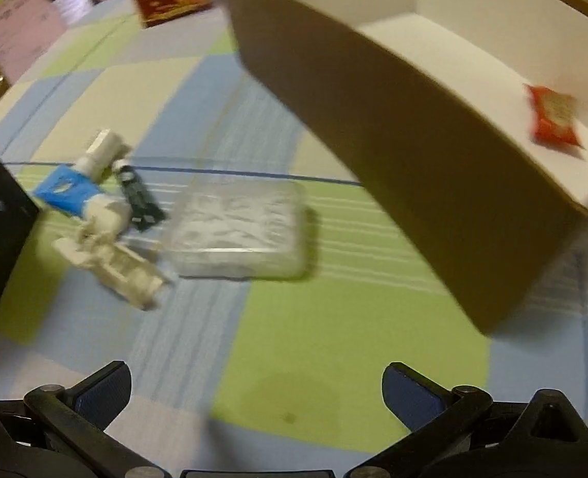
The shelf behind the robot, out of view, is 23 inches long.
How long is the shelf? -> 23 inches
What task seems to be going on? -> A gripper seems to be picking up small items, perhaps to put them in a box.
Using depth, how far is the open brown box located at x=387, y=122 from the spot at x=340, y=417? I need it in inches. Tell me briefly. -> My estimate is 6.0 in.
Estimate depth: the spot at x=22, y=420. I need it in inches. Tell me briefly. -> It's 2.6 in away.
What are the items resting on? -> They are on a surface covered with a blue, green and cream checked cloth.
Please tell me the depth of the open brown box located at x=387, y=122 as seen from the camera. I need it in inches. Use a full sentence. -> The camera is 7.4 in from the open brown box located at x=387, y=122.
For this image, is the red packet located at x=554, y=115 less than 20 in away from the camera? -> yes
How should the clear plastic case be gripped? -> Gently, by its opposite sides.
